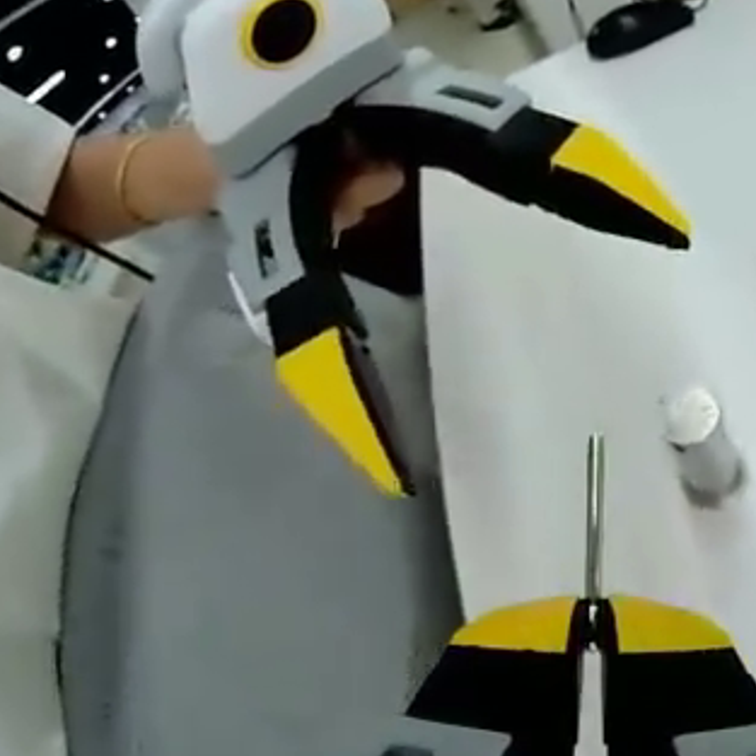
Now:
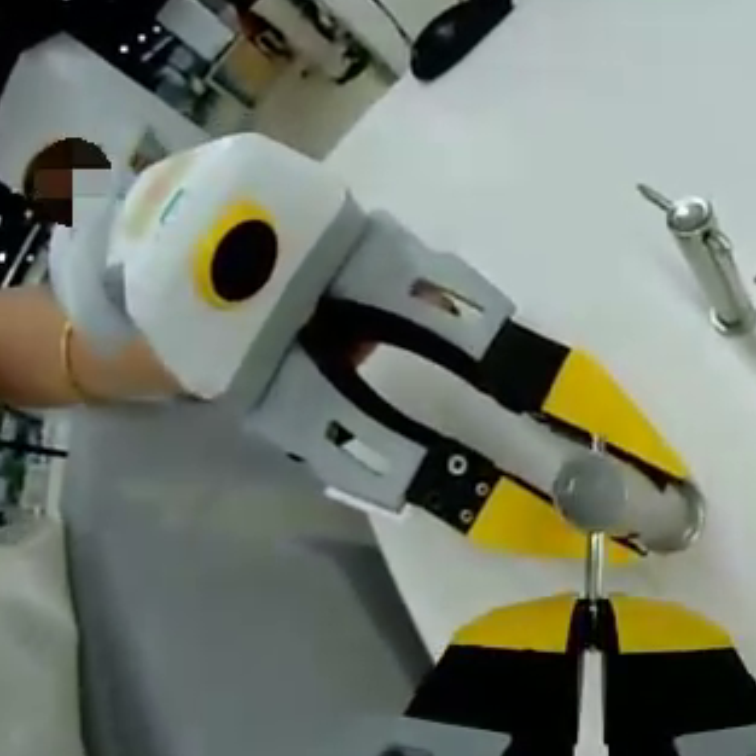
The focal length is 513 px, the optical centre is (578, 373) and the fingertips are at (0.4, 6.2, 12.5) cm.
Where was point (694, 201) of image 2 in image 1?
out of view
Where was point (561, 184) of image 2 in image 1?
[704, 190]
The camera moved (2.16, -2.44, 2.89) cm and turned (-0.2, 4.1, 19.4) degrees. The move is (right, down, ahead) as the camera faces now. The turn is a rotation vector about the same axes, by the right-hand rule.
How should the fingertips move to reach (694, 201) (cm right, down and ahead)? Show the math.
Match in image 1: out of view, so can't triangulate
Estimated depth ≈ 13.1 cm
Right of the camera ≈ 3.1 cm
Down from the camera ≈ -4.7 cm
Offset = (right, down, depth) - fingertips = (3.1, -4.7, 13.1) - (0.4, 6.2, 12.5) = (2.7, -10.9, 0.6) cm
If I closed now, would that point be between the fingertips? no
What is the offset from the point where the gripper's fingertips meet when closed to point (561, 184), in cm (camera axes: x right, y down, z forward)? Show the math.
Match in image 1: (704, 190)
Lens distortion: too large to triangulate
Estimated depth ≈ 25.0 cm
Right of the camera ≈ -0.9 cm
Down from the camera ≈ -9.7 cm
Offset = (right, down, depth) - fingertips = (-0.9, -9.7, 25.0) - (0.4, 6.2, 12.5) = (-1.3, -15.9, 12.5) cm
If I closed now, would that point be between the fingertips? no
